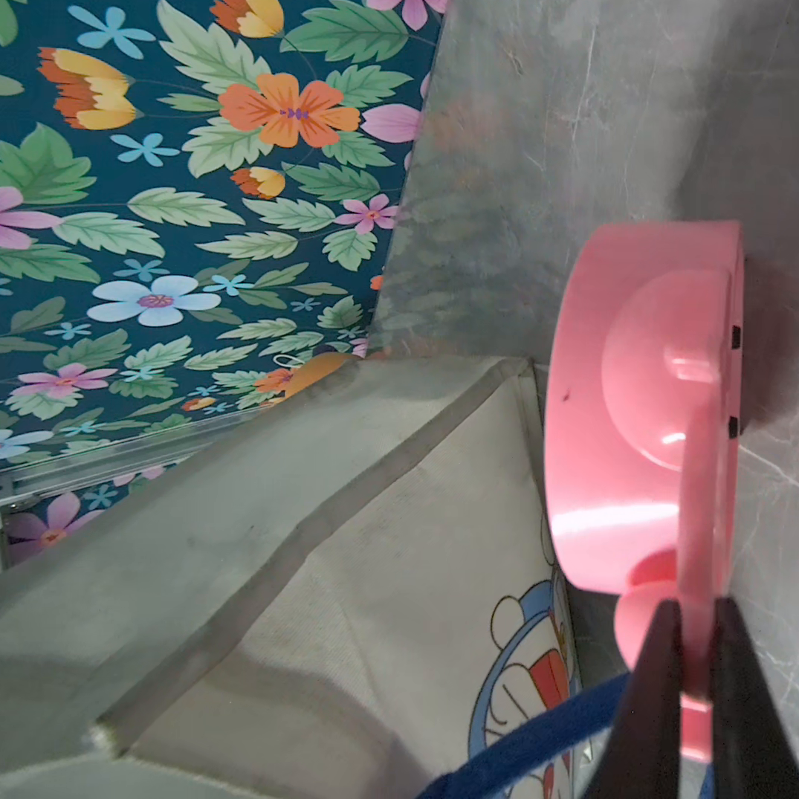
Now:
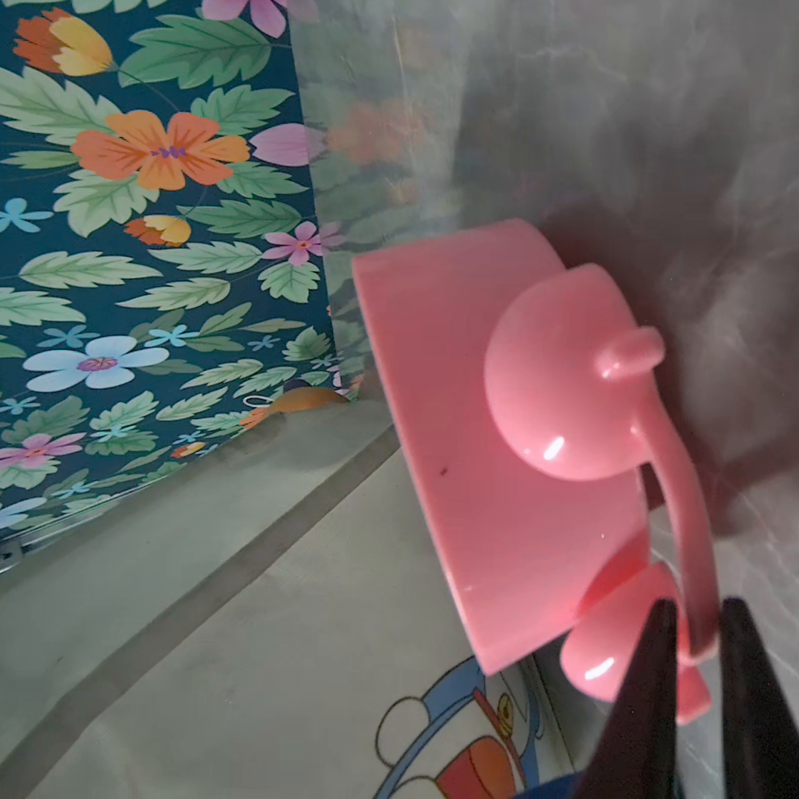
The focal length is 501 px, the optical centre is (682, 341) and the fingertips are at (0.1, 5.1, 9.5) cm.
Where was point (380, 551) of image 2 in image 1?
[488, 471]
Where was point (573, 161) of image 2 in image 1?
[763, 147]
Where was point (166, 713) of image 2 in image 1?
[356, 561]
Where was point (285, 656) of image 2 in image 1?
[425, 535]
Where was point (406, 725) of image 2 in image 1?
[509, 619]
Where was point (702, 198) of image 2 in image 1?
out of view
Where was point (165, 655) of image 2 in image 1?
[348, 512]
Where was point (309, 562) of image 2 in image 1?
[445, 465]
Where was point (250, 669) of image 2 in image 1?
[403, 539]
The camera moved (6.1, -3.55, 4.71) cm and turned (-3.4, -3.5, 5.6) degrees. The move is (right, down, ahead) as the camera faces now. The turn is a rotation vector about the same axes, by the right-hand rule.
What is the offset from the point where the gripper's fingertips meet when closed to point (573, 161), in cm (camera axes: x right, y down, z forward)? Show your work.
Match in image 1: (763, 147)
Lens distortion: small
Corrected for the turn = (763, 147) rotated by (3.4, 3.5, -5.6) degrees = (776, 101)
Parallax in x = 776 - 573 = 203 px
Pixels from centre = 776 - 682 = 94 px
Depth = (focal length · move right - pixels from centre · move ahead) / parallax = (501 · 6.1 - 94 · 4.71) / 203 = (3056.1 - 442.74) / 203 = 2613.36 / 203 = 12.9 cm
Right of the camera ≈ -2.8 cm
Down from the camera ≈ -4.3 cm
Offset = (right, down, depth) - fingertips = (-2.8, -4.3, 12.9) - (0.1, 5.1, 9.5) = (-2.9, -9.4, 3.4) cm
If I closed now, would that point be between the fingertips? no
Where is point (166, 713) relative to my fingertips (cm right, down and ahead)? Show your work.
Match in image 1: (356, 561)
Lens distortion: small
Corrected for the turn = (356, 561) rotated by (3.4, 3.5, -5.6) degrees = (425, 547)
Parallax in x = 425 - 166 = 259 px
Pixels from centre = 425 - 682 = -257 px
Depth = (focal length · move right - pixels from centre · move ahead) / parallax = (501 · 6.1 - (-257) · 4.71) / 259 = (3056.1 - (-1210.47)) / 259 = 4266.57 / 259 = 16.5 cm
Right of the camera ≈ -17.1 cm
Down from the camera ≈ 11.5 cm
Offset = (right, down, depth) - fingertips = (-17.1, 11.5, 16.5) - (0.1, 5.1, 9.5) = (-17.2, 6.4, 7.0) cm
If I closed now, would that point be between the fingertips? no
